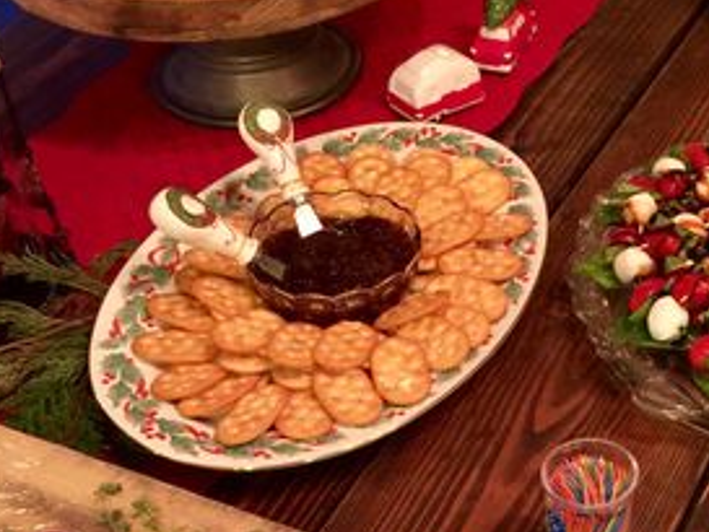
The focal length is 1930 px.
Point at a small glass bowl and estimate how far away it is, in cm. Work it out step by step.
Position in the image: (349, 297)
Edge pixels: (250, 276), (419, 242)
Size in the image = √((419 − 250)² + (276 − 242)²) = 172 px
True size ≈ 10.7 cm
Depth = focal length × true size / size in the image = 1930 × 10.7 / 172 = 120.1 cm
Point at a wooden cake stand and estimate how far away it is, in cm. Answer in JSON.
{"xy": [235, 19], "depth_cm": 130.9}
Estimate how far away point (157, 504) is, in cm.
109.8
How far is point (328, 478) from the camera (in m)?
1.157
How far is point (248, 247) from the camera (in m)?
1.209
